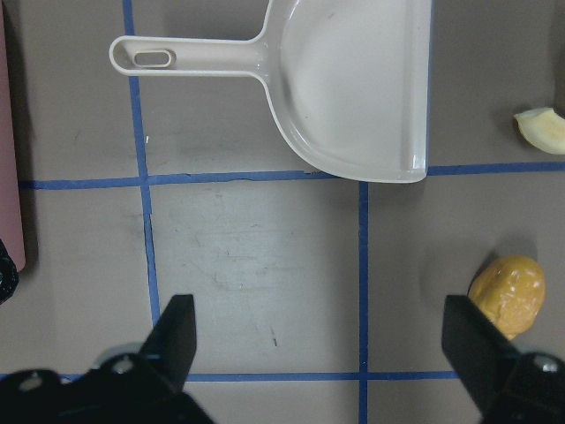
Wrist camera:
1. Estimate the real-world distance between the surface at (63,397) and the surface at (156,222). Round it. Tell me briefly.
39 centimetres or so.
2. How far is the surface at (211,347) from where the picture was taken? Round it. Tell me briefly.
Approximately 47 centimetres.
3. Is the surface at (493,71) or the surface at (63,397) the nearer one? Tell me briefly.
I'd say the surface at (63,397).
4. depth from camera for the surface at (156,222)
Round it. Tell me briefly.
That's 46 centimetres.
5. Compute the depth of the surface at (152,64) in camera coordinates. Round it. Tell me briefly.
Around 40 centimetres.
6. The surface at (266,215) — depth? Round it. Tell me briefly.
It's about 45 centimetres away.
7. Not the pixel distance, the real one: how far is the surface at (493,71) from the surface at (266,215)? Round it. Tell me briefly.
Looks like 28 centimetres.
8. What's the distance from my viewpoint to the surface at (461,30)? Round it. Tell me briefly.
Around 42 centimetres.
